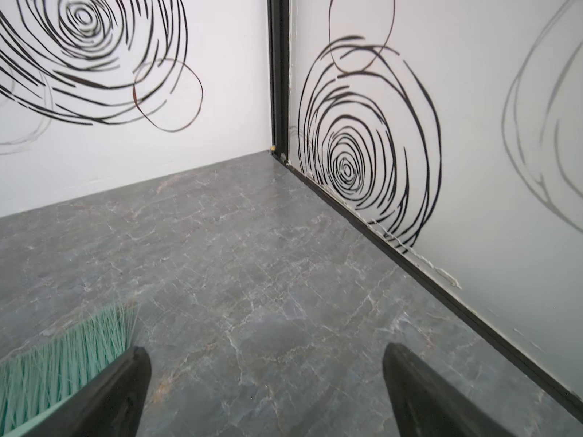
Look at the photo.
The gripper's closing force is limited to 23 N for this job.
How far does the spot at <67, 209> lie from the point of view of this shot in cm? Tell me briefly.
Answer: Looks like 36.5 cm.
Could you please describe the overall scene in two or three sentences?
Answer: The view shows a dark gray, marble-patterned surface bordered by white panels decorated with black concentric swirls. Green bristles are visible at the lower left, and two dark gripper fingers extend into the frame from the bottom. A dark vertical strip stands where the two panels meet.
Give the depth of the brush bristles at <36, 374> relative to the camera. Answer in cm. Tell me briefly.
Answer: That's 18.3 cm.
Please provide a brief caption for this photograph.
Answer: Gray marbled surface beside swirl-patterned white panels
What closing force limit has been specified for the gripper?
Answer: 23 N
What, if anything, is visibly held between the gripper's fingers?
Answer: Nothing is visibly held between them.
